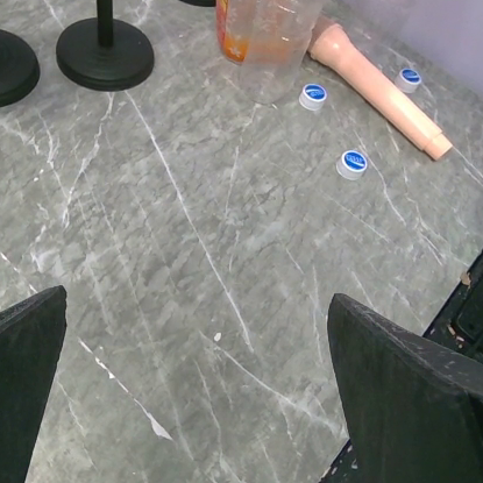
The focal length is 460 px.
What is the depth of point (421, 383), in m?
0.081
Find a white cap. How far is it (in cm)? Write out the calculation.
Location: (352, 164)
Edges: (343, 176), (362, 153)
Size in the image = sqrt((362 - 343)^2 + (176 - 153)^2) = 30 px
Physical size: about 3.3 cm
Distance from the camera = focal length * physical size / size in the image = 460 * 3.3 / 30 = 50.6 cm
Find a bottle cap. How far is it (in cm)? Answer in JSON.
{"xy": [409, 80], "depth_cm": 58.5}
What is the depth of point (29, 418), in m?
0.120
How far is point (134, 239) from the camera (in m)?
0.420
